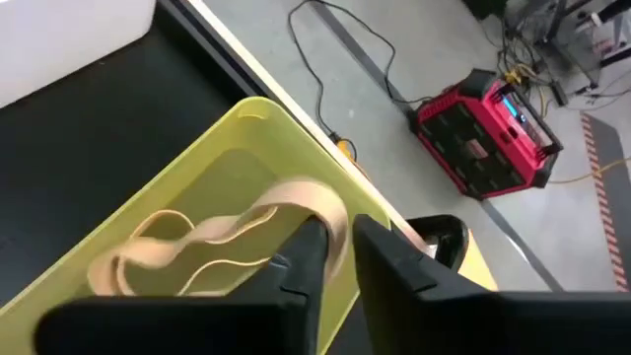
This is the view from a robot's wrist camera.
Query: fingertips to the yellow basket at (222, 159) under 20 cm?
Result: Yes
